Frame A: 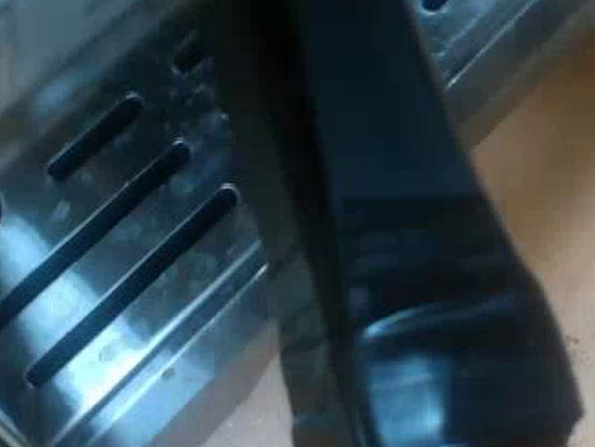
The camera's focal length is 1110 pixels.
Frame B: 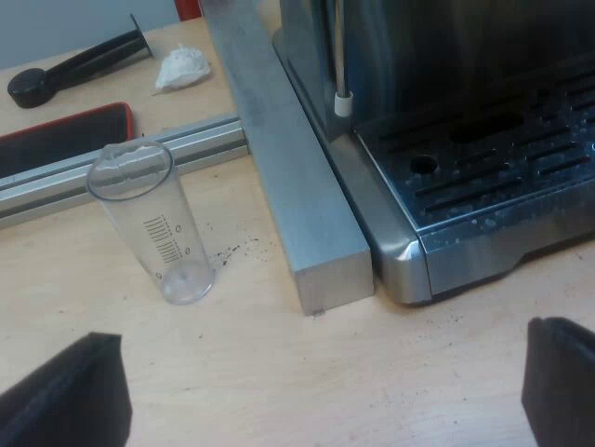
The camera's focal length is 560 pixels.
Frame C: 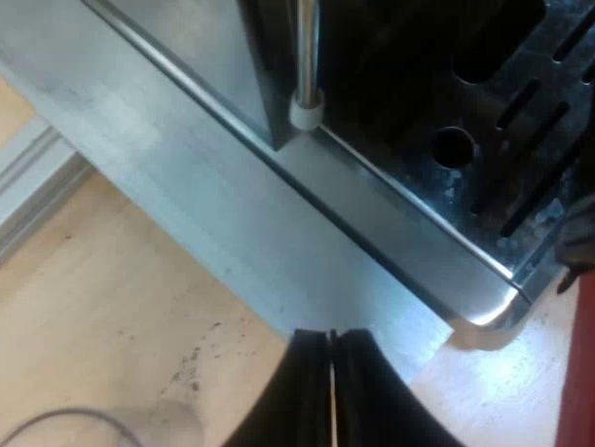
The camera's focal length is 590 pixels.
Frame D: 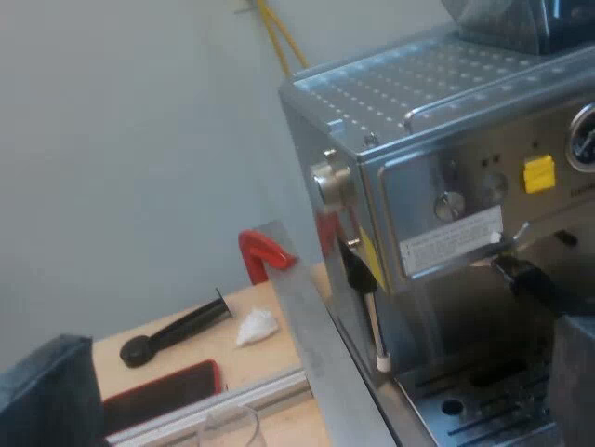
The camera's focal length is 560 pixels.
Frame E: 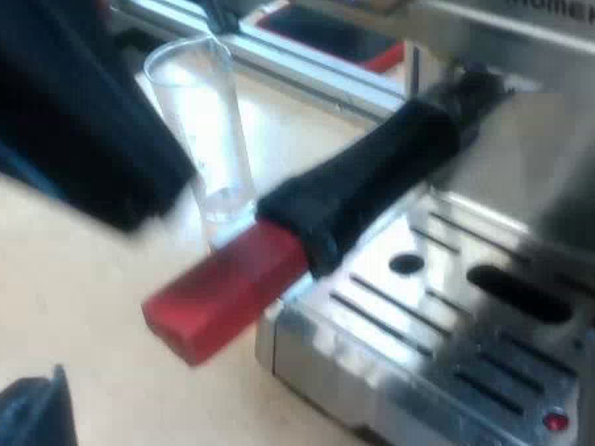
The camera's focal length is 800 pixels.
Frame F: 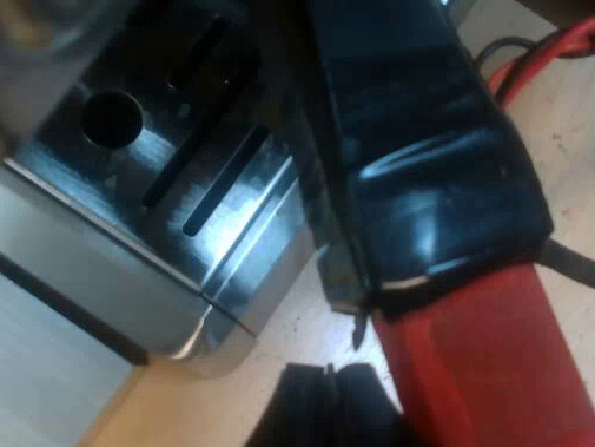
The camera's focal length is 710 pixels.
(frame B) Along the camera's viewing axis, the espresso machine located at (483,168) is 37.9cm out.
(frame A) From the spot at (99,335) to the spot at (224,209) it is 4.3cm.
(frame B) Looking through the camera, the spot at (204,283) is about 40.9cm away.
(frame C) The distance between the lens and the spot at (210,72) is 26.4cm.
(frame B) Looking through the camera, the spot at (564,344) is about 10.2cm away.
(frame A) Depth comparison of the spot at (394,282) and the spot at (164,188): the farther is the spot at (164,188).
